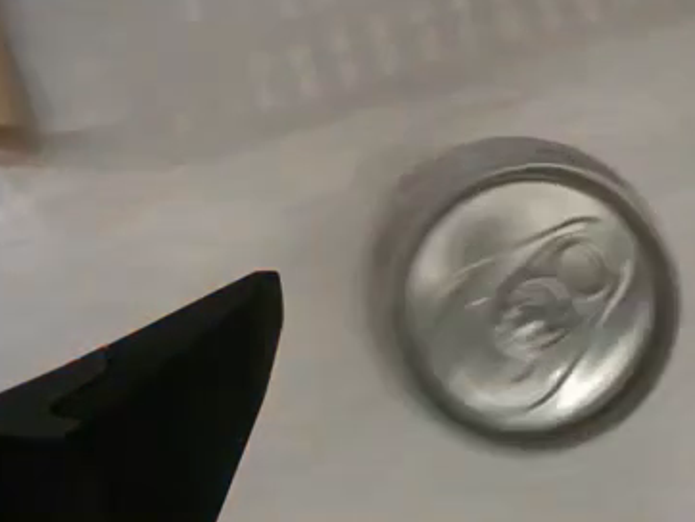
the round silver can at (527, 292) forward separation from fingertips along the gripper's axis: 11 cm
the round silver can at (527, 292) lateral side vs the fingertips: right
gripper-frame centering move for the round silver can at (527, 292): right by 2 cm, then down by 6 cm
